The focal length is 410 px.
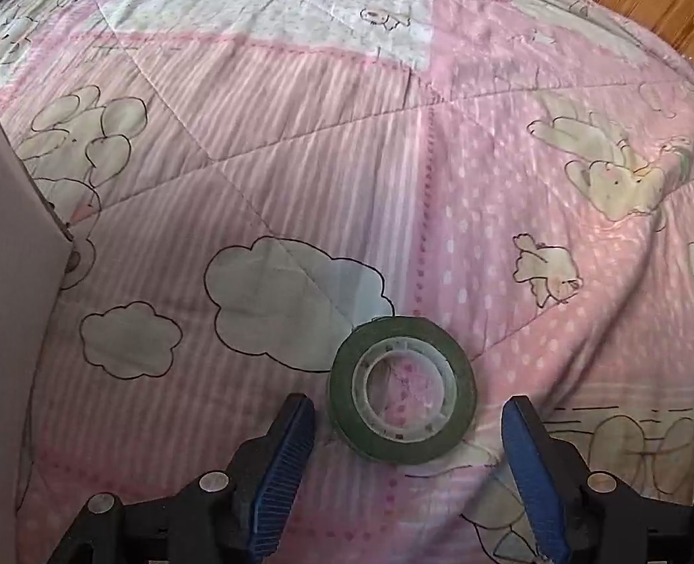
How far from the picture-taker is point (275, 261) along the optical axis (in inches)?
5.69

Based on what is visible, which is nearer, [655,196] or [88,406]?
[88,406]

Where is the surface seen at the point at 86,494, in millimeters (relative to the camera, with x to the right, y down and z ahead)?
(-90, 68, 101)

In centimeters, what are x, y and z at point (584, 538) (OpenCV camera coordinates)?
(4.3, 4.8, 5.5)

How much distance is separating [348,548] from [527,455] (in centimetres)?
6.2

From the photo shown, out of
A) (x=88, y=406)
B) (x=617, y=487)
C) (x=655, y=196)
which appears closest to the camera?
(x=617, y=487)

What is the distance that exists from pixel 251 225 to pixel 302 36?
0.136 meters

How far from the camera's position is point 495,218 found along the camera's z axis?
0.167 meters

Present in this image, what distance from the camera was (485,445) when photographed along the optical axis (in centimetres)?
12.0

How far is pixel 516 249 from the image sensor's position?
0.529 feet

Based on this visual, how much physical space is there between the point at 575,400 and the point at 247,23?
0.268 m

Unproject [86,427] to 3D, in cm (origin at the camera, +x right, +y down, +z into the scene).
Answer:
(-9.0, 4.7, 11.0)

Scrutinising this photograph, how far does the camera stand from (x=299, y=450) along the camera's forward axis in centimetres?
10.4

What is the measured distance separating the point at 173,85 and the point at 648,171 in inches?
11.32

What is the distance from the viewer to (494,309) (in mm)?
148

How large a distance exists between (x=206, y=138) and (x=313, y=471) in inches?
5.56

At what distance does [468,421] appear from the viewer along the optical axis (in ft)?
0.400

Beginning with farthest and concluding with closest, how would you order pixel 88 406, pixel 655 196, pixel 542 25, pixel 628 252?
pixel 542 25, pixel 655 196, pixel 628 252, pixel 88 406

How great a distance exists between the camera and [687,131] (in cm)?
23.7

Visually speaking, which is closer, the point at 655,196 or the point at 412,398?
the point at 412,398

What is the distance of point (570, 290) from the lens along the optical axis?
0.156 metres

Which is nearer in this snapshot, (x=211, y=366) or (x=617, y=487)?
(x=617, y=487)

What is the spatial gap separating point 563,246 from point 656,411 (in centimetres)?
9.1
